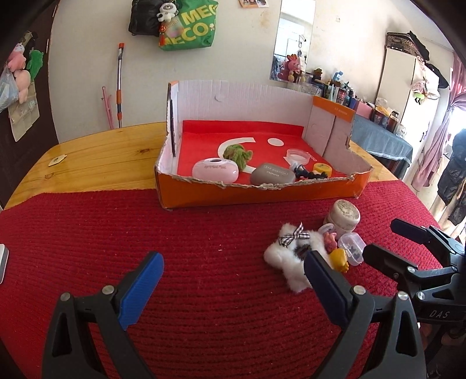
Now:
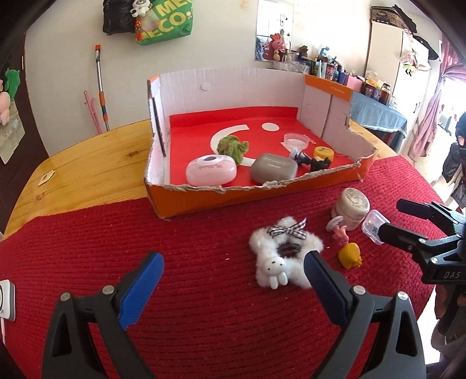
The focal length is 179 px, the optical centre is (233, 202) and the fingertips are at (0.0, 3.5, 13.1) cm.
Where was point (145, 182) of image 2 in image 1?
[155, 171]
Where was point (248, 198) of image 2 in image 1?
[245, 198]
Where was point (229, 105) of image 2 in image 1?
[240, 118]
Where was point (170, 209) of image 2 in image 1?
[173, 199]
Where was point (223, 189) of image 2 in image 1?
[224, 185]
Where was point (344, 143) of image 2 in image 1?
[343, 162]
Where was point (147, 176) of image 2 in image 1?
[158, 165]
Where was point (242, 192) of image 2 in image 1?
[240, 190]
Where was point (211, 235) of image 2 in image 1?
[208, 227]
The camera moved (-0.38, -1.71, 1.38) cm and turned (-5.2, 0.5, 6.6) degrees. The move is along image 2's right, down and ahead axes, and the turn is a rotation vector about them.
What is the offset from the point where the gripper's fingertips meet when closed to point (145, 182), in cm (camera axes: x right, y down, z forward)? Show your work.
In image 1: (155, 171)
Lens distortion: small
Without the rotation = (155, 171) rotated by (5.2, -0.5, -6.6) degrees = (148, 163)
Disparity in y = 163 − 182 = -19 px
Pixels from centre = 163 − 202 = -39 px
Depth = (focal length × move down − pixels from centre × move ahead) ÷ disparity = (179 × (-1.71) − (-39) × 1.38) ÷ (-19) = (-306.09 − (-53.82)) ÷ (-19) = -252.27 ÷ (-19) = 13.3 cm
Right of the camera ≈ -7.2 cm
Down from the camera ≈ -1.6 cm
From the fingertips = (right, down, depth) − fingertips = (-7.2, -1.6, 13.3) − (0.0, 3.5, 13.1) = (-7.2, -5.1, 0.2) cm
If I closed now, would that point be between the fingertips? no
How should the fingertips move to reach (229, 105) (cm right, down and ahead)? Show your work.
In image 1: (240, 118)
Lens distortion: too large to triangulate
Depth ≈ 29.2 cm
Right of the camera ≈ -0.6 cm
Down from the camera ≈ -17.5 cm
From the fingertips = (right, down, depth) − fingertips = (-0.6, -17.5, 29.2) − (0.0, 3.5, 13.1) = (-0.6, -21.0, 16.1) cm
If I closed now, would that point be between the fingertips? no
